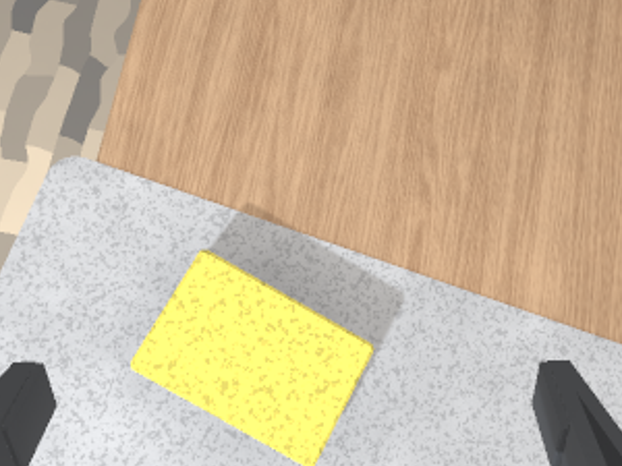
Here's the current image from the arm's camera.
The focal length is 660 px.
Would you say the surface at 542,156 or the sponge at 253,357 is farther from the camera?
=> the surface at 542,156
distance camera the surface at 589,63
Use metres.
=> 0.448 metres
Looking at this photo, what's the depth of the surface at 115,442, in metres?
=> 0.383 metres
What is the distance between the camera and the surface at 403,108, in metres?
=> 0.429 metres
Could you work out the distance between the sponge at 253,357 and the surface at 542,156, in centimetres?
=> 23.1 centimetres
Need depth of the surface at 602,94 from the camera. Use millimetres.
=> 445 millimetres
